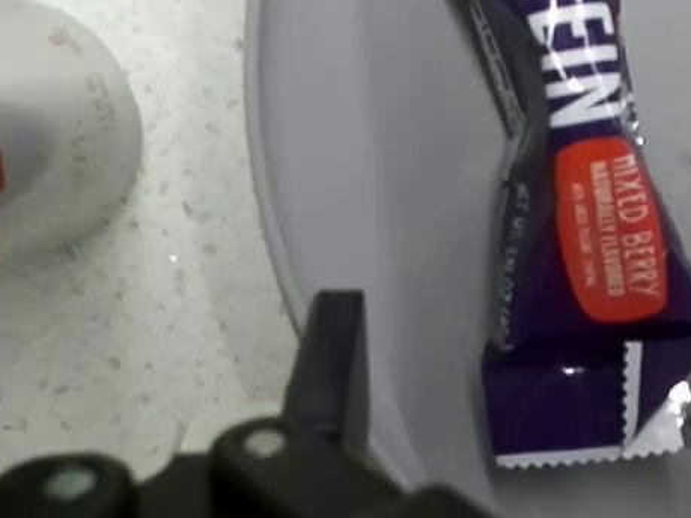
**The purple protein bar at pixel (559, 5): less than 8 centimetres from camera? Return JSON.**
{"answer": false}

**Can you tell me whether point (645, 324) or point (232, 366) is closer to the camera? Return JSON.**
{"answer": "point (645, 324)"}

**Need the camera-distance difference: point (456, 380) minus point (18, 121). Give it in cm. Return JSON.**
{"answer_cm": 4.3}

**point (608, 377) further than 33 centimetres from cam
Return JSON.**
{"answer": false}

